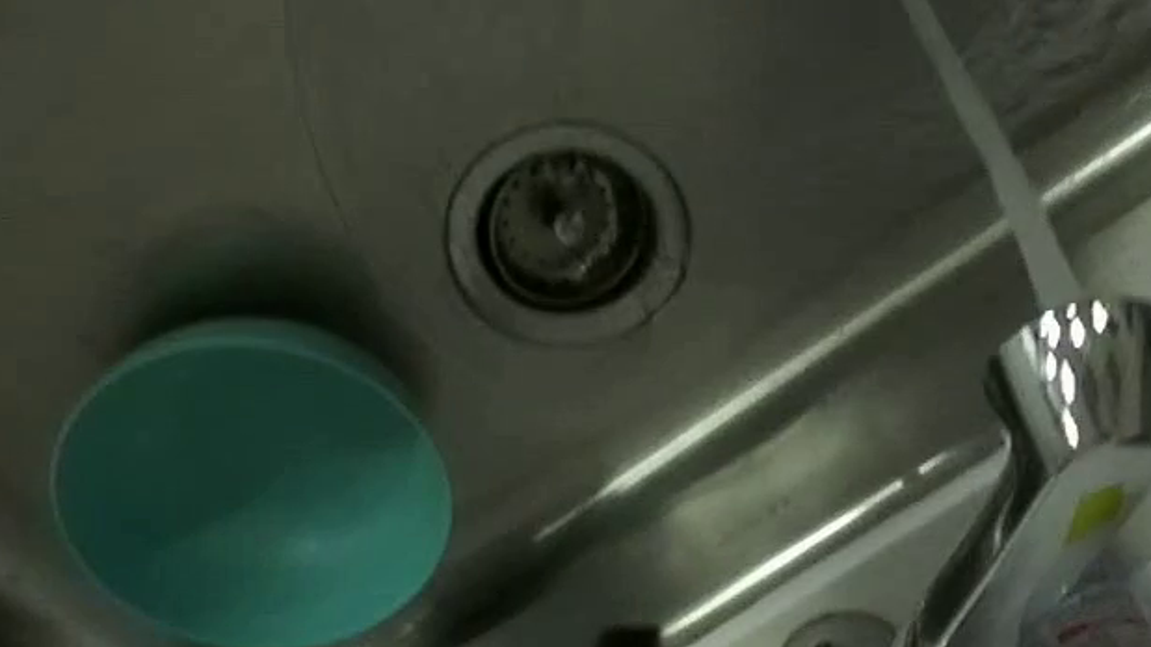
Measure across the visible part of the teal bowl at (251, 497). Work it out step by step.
Actual span ≈ 16.9 cm
Edge pixels: (102, 586), (400, 395)
Apparent span = √((400 - 102)² + (586 - 395)²) = 354 px
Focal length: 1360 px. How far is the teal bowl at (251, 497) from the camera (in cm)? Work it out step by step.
Distance = focal length · actual span / apparent span = 1360 · 16.9 / 354 = 64.9 cm
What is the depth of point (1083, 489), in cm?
38.3
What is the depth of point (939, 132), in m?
0.653
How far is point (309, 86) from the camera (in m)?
0.585
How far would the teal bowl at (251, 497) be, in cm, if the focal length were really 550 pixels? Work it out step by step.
Distance = focal length · actual span / apparent span = 550 · 16.9 / 354 = 26.3 cm
